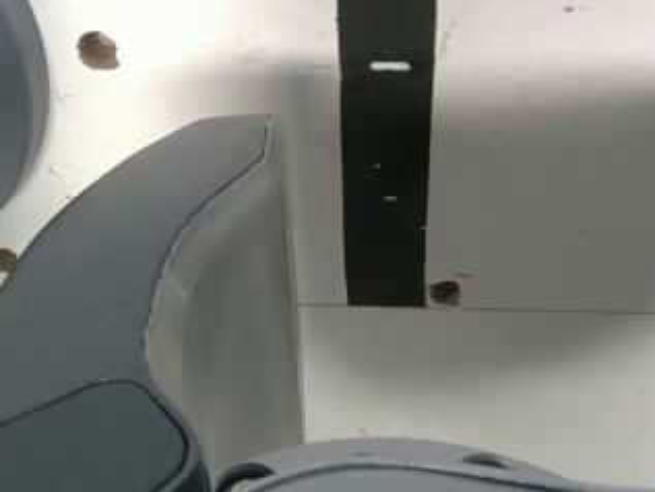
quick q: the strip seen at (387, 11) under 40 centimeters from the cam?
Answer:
yes
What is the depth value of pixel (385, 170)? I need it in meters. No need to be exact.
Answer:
~0.19 meters
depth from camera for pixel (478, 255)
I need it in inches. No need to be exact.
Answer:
~8 inches
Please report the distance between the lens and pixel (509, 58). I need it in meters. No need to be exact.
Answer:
~0.17 meters
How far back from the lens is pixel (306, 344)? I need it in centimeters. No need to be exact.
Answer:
~22 centimeters
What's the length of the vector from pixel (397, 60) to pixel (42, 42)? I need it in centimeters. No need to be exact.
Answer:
~8 centimeters
